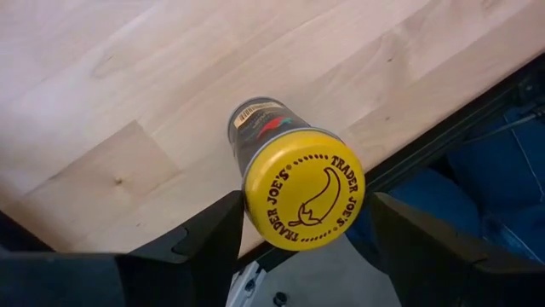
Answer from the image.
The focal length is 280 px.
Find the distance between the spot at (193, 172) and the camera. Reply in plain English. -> Approximately 216 millimetres.
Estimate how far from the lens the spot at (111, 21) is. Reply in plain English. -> The spot at (111, 21) sits about 169 millimetres away.
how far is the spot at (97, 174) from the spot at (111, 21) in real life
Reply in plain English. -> Roughly 105 millimetres in a straight line.
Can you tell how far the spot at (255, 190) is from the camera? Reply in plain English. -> Maybe 105 millimetres.
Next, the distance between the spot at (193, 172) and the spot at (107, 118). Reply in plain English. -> That's roughly 70 millimetres.
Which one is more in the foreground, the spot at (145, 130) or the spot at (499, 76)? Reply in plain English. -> Going with the spot at (145, 130).
